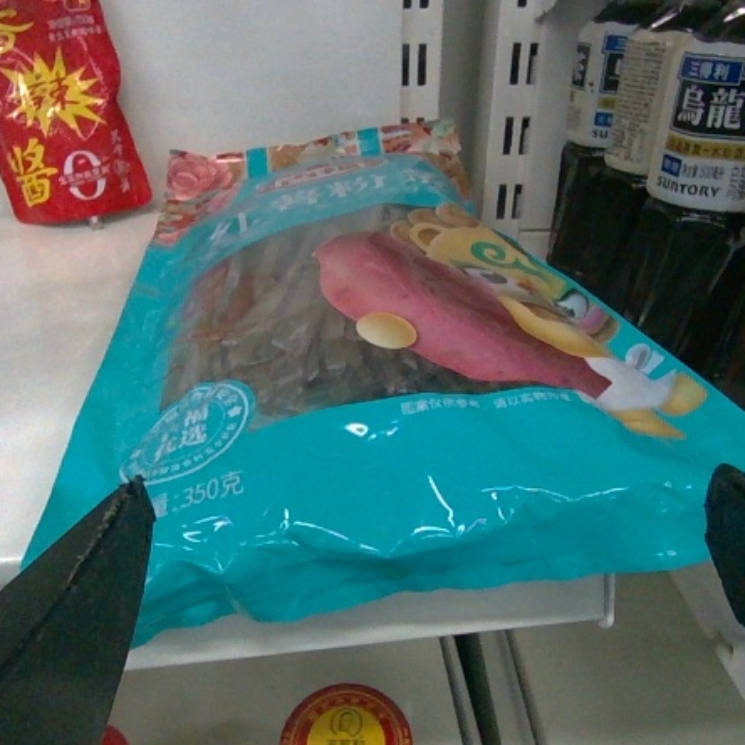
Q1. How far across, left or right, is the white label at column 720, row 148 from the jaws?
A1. 155 mm to the right

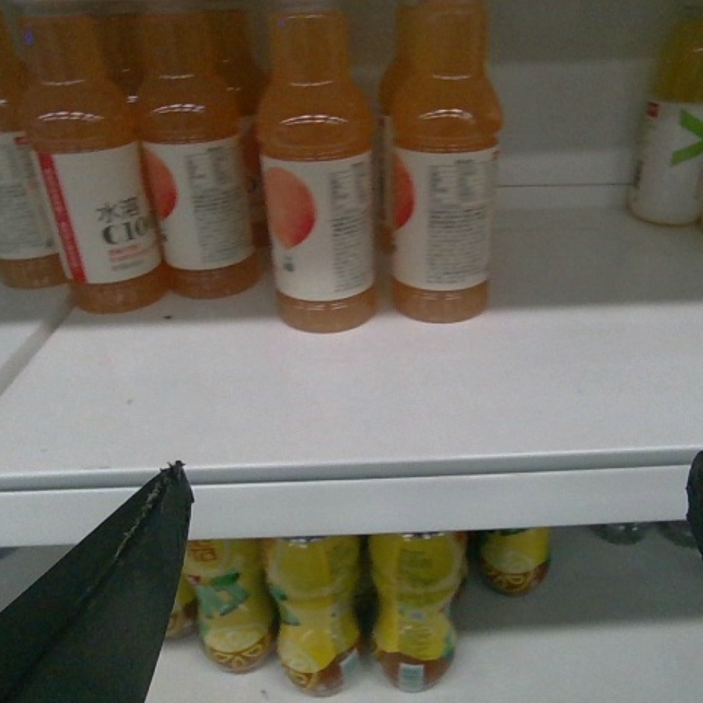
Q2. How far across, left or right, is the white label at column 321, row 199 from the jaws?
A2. 39 mm to the left

